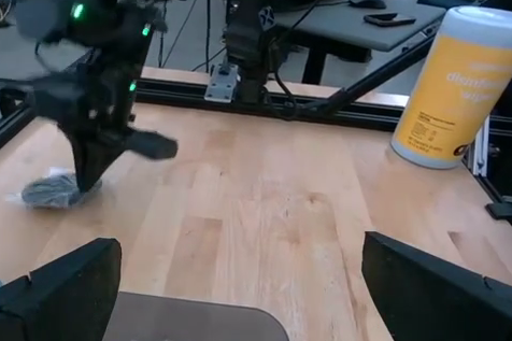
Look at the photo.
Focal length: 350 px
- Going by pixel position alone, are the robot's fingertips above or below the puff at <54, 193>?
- In the picture, the robot's fingertips are below the puff at <54, 193>.
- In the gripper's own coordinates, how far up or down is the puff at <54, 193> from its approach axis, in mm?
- Shift 92 mm down.
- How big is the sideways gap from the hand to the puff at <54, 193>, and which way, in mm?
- About 189 mm left.
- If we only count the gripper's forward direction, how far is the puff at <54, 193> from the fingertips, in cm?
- Roughly 27.6 cm ahead of the tips.
